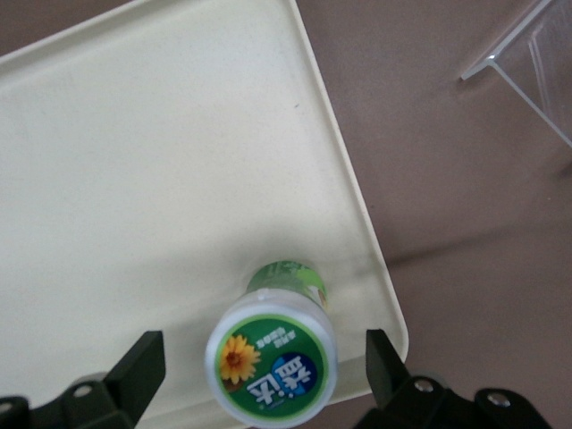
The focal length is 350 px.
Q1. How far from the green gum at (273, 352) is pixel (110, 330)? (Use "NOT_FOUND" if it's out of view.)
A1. I get 5.8 inches.

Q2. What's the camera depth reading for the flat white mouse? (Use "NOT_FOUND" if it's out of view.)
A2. NOT_FOUND

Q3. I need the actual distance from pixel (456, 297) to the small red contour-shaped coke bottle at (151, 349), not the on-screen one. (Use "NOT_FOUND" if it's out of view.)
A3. NOT_FOUND

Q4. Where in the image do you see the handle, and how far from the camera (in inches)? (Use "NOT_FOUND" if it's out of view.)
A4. NOT_FOUND

